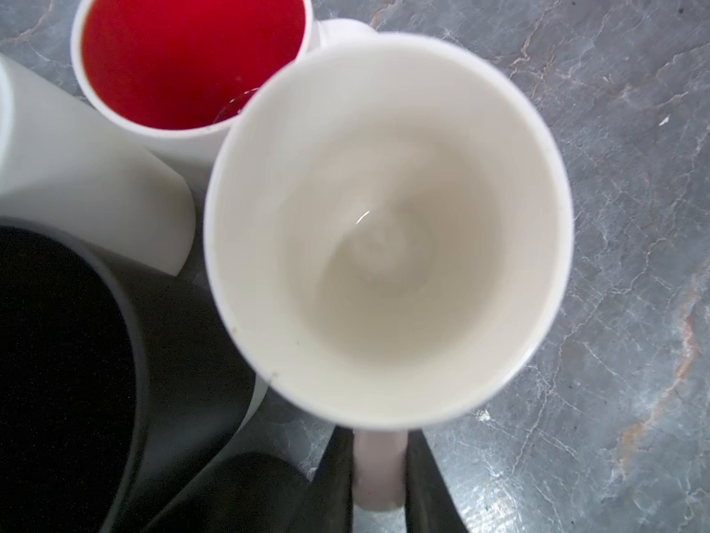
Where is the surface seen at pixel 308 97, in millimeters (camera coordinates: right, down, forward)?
(-11, -39, 73)

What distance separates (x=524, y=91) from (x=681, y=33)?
0.117 m

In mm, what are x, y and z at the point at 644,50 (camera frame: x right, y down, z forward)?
(193, -134, 180)

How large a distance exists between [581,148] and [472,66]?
0.162 meters

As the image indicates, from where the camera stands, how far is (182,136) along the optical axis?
0.326 feet

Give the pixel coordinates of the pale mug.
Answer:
(387, 231)

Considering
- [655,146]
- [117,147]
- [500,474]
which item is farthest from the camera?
[655,146]

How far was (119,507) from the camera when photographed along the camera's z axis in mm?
62

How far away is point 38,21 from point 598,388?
417mm

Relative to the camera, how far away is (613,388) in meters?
0.147

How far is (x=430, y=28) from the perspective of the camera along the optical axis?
196 millimetres

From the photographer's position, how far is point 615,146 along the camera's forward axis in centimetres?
17.0

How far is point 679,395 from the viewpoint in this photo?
5.65 inches

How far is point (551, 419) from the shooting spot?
14.8 centimetres

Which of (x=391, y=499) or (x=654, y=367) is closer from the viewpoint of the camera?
(x=391, y=499)

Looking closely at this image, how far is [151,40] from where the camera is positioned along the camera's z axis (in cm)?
13.0

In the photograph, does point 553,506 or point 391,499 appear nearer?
point 391,499

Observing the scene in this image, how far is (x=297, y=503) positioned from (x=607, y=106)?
271 millimetres
